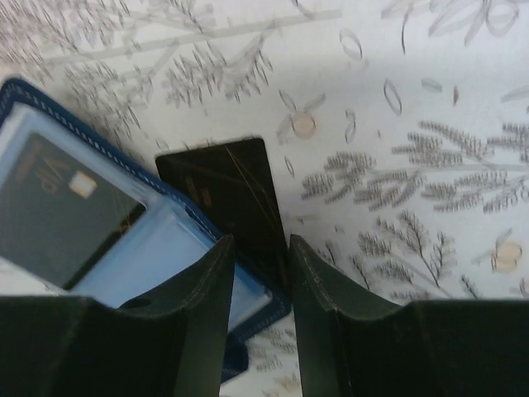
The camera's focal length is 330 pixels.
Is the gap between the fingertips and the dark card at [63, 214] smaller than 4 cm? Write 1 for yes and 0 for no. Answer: 0
